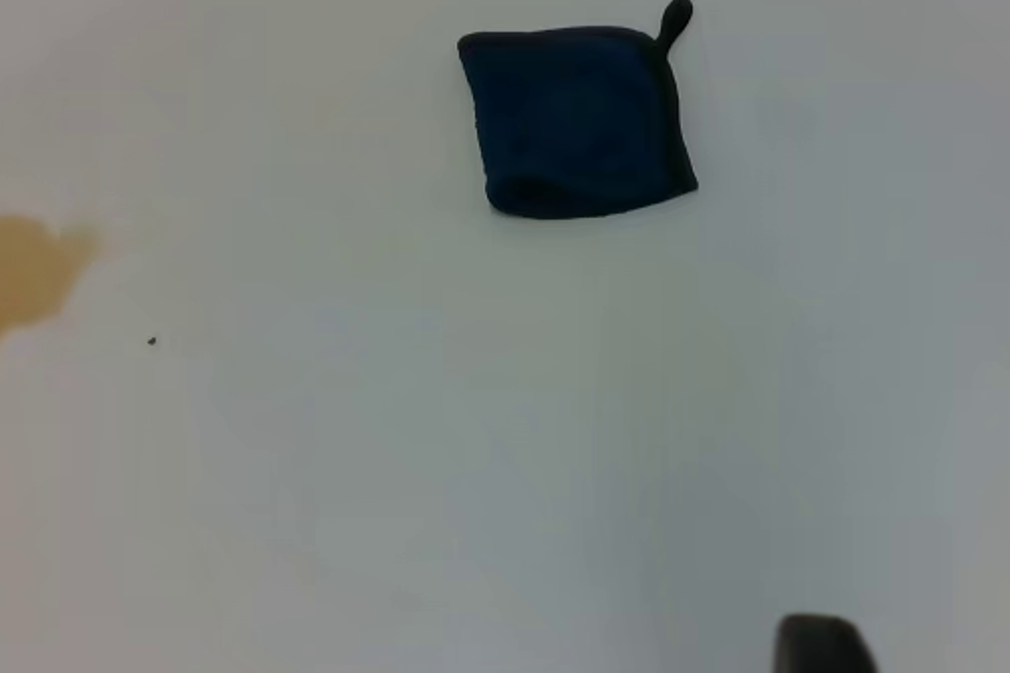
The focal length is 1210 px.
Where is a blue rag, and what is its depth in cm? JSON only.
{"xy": [575, 118], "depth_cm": 62.1}
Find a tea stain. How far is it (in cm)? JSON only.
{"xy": [10, 278], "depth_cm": 59.9}
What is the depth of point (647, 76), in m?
0.633
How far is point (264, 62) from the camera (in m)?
0.664
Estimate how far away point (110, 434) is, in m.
0.554
